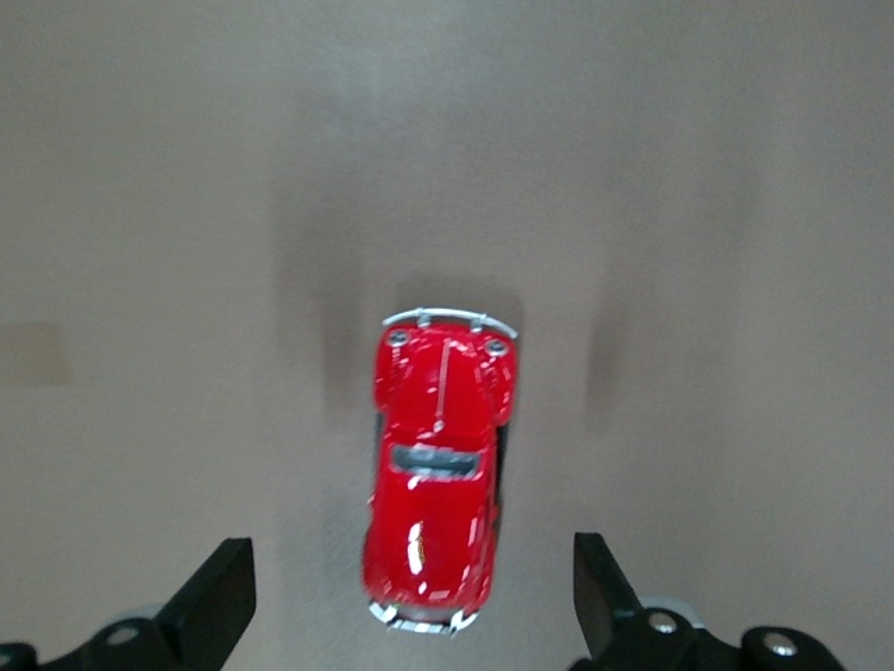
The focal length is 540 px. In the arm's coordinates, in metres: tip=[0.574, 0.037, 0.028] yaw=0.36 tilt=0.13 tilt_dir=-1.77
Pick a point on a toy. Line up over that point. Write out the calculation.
Toy: at (437, 475)
Where the gripper would land: (417, 546)
Error right in the image ≈ 0.007 m
Error up in the image ≈ 0.022 m
Image right, in the arm's axes = (cos(yaw), sin(yaw)) = (cos(0.36), sin(0.36)) = (0.936, 0.352)
Image up, in the arm's axes = (-sin(yaw), cos(yaw)) = (-0.352, 0.936)
Move = error right × image right + error up × image up = 0.007 × (0.936, 0.352) + 0.022 × (-0.352, 0.936) = (-0.001, 0.023) m
New position = tip + move = (0.574, 0.037) + (-0.001, 0.023) = (0.573, 0.060) m
Distance to move = √((-0.001)² + 0.023²) = 0.023 m
Lined up already (within 0.02 m)? 0.023 ≥ 0.02, so no
